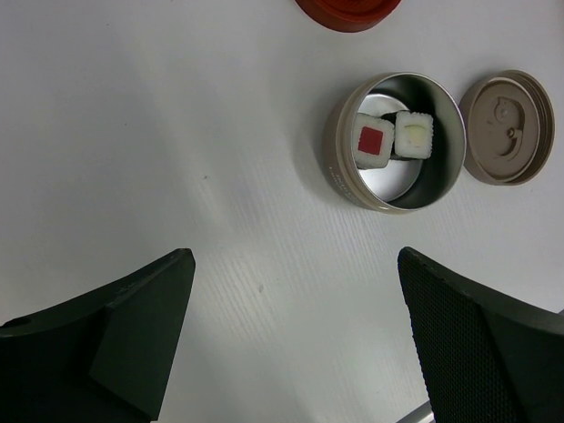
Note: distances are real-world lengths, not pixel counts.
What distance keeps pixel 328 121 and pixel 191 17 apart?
0.135m

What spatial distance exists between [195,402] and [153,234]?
145 mm

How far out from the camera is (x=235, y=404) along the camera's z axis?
0.998 ft

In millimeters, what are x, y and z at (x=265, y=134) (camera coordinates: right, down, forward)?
(-14, -64, 297)

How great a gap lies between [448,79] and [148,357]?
36.1 cm

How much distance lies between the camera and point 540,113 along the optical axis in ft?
1.215

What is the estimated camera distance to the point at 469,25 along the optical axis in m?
0.349

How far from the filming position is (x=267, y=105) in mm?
296

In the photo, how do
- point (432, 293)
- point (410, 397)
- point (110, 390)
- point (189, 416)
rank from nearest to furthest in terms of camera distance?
1. point (110, 390)
2. point (432, 293)
3. point (189, 416)
4. point (410, 397)

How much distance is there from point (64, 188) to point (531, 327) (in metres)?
0.283

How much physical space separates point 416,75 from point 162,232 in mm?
235

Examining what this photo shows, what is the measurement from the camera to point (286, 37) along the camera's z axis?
29.7 cm

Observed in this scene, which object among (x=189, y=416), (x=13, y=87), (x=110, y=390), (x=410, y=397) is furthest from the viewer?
(x=410, y=397)

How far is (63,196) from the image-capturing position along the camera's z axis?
0.844 feet

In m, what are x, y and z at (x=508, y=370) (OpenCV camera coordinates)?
(0.046, 0.032, 0.070)

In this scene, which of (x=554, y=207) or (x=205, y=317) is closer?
(x=205, y=317)

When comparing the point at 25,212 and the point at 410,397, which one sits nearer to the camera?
the point at 25,212

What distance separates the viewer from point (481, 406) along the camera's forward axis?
81 millimetres

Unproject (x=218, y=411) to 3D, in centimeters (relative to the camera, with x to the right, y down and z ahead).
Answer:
(-5.4, 17.0, 30.0)

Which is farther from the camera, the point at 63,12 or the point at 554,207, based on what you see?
the point at 554,207

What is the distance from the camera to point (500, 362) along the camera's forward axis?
0.073 m

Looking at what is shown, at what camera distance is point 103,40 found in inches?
10.16

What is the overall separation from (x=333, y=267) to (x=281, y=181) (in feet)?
0.303
